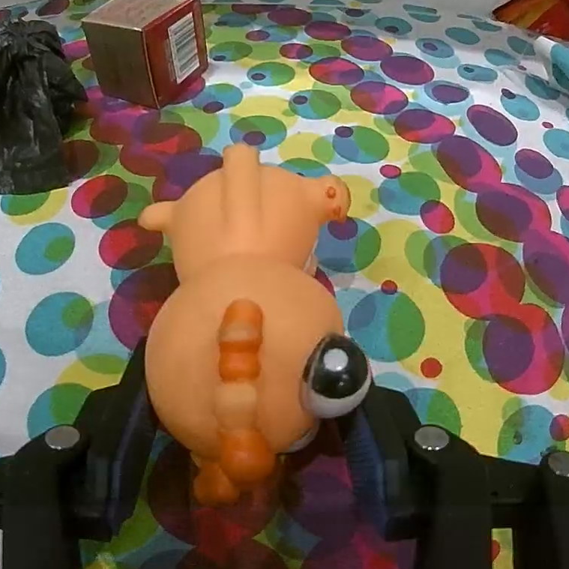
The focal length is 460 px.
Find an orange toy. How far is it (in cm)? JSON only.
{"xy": [251, 356], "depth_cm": 8.0}
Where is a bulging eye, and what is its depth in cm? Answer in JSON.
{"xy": [334, 387], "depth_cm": 8.0}
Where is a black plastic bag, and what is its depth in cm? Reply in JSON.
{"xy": [26, 95], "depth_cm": 18.0}
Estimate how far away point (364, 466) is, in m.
0.08
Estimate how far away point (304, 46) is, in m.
0.25
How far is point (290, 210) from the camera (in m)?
0.11
